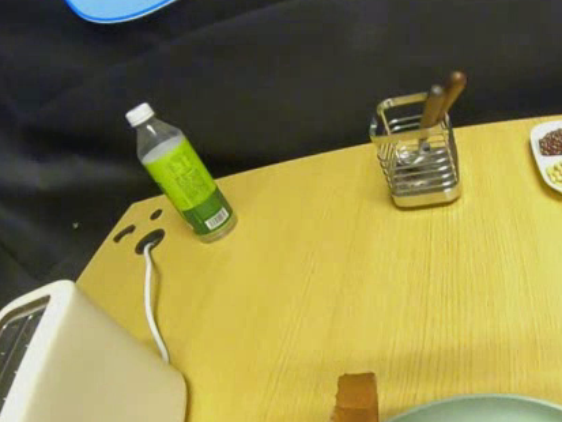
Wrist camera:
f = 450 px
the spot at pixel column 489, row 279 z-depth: 35 centimeters
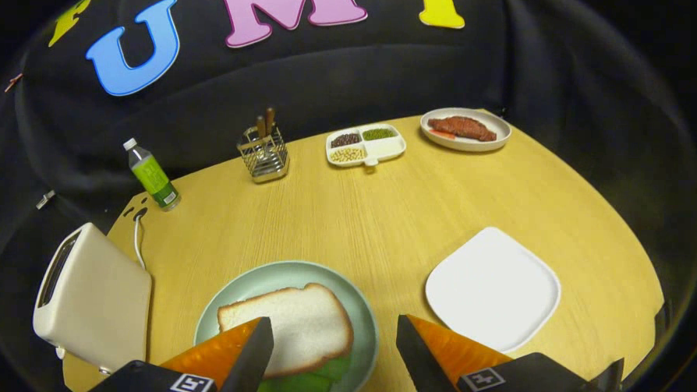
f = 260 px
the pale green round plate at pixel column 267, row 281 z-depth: 28 centimeters
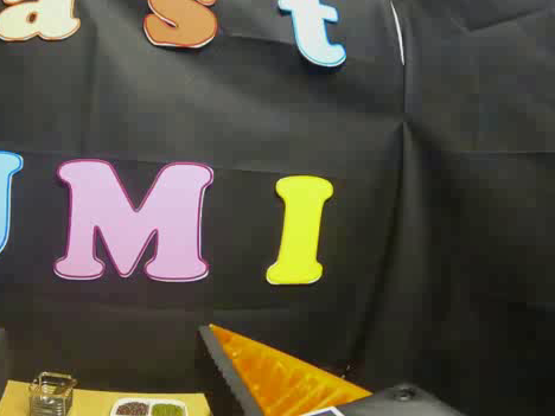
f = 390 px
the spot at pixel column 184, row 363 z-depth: 88 centimeters
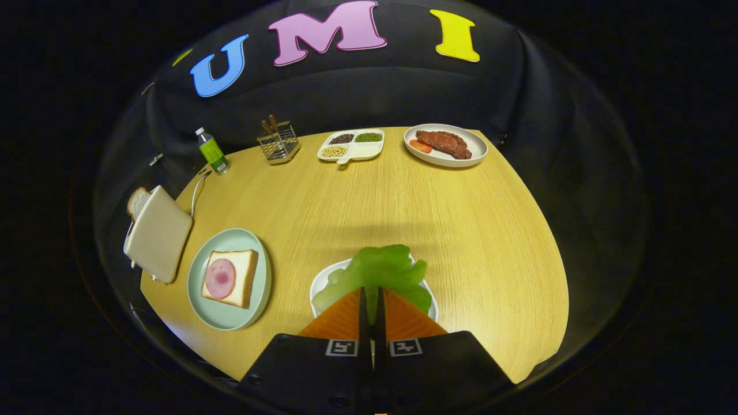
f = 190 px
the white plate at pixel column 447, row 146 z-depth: 38 centimeters
